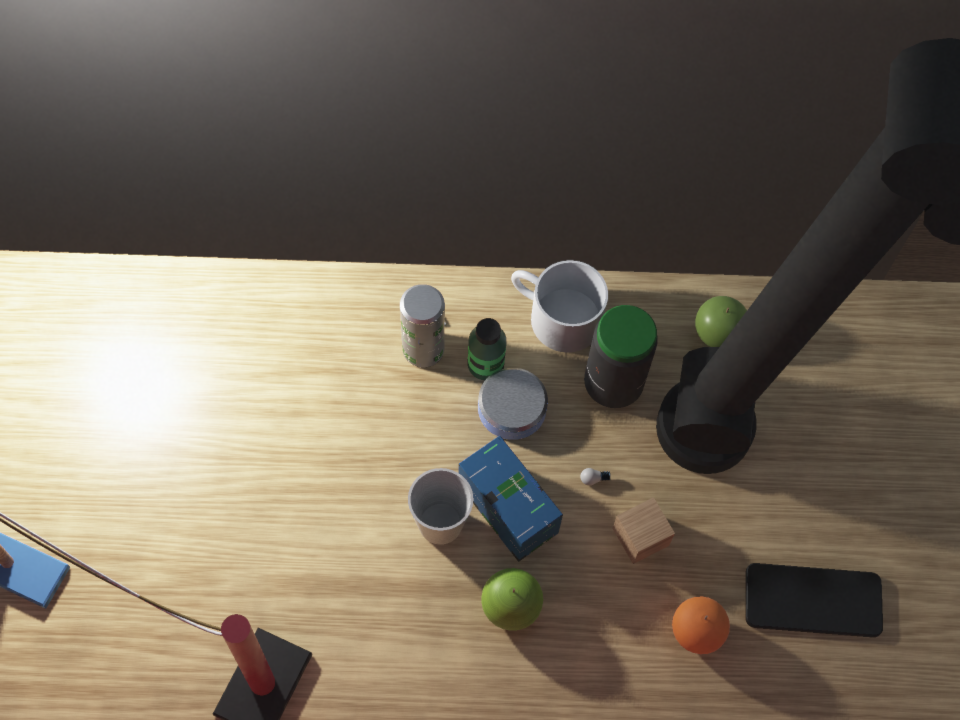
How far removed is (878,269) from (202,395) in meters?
1.216

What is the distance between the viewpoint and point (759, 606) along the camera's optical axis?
1.779 meters

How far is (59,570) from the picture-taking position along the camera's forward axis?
176.8 centimetres

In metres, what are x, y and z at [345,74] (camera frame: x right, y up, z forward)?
(-0.182, 0.386, 2.052)

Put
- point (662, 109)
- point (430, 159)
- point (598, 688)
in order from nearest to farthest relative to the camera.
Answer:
point (598, 688)
point (662, 109)
point (430, 159)

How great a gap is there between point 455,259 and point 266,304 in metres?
0.653

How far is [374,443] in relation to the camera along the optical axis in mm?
1858

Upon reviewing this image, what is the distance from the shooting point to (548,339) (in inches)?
74.68

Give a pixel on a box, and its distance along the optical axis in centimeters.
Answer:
(510, 498), 175.6 centimeters

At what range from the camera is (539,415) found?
184.1 cm

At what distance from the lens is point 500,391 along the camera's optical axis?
1.852 meters

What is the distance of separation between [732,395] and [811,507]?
23.9 cm

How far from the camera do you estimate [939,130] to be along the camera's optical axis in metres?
1.165

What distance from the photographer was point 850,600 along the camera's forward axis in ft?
5.854

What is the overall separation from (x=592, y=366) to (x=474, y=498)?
0.695ft

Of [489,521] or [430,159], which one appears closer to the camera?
[489,521]

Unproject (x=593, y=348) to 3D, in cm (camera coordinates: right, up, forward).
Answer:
(13.4, 1.4, 178.7)

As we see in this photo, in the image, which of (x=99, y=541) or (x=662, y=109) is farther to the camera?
(x=662, y=109)

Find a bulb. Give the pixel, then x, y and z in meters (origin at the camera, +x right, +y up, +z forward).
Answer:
(594, 476), at (0.138, -0.140, 1.827)
